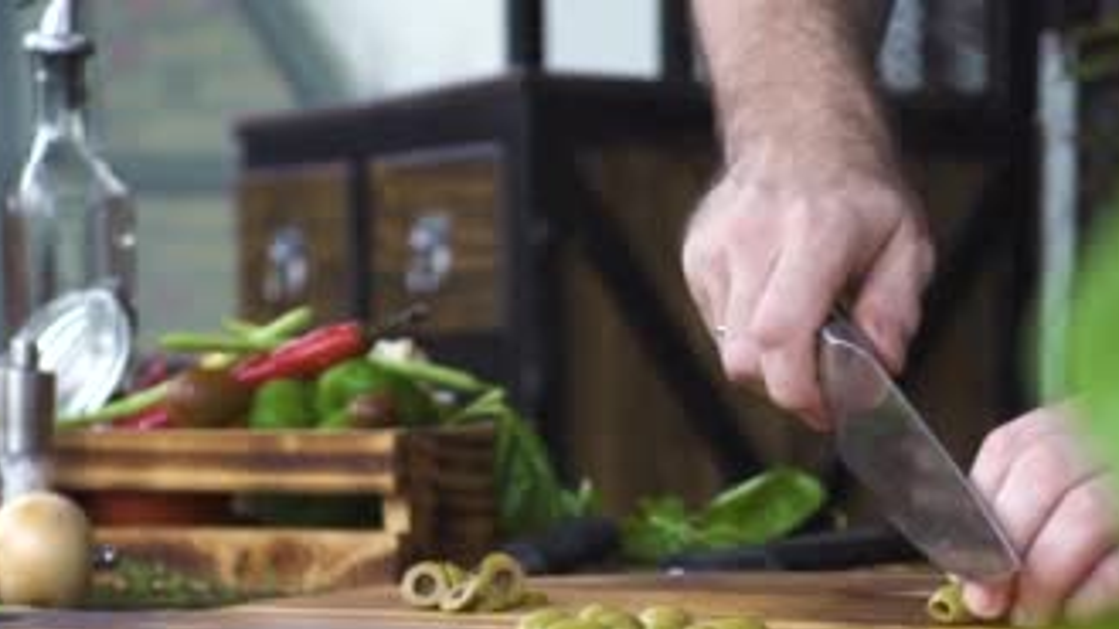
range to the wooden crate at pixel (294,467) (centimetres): 188
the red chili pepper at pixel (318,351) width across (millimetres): 19
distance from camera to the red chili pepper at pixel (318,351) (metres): 2.10
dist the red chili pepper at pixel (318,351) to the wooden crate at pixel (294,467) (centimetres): 23
